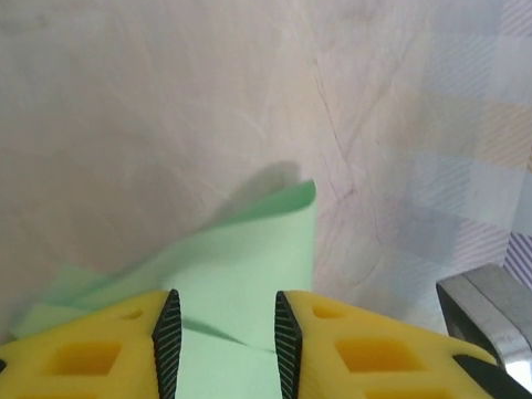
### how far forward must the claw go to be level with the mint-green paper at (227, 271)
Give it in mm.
18

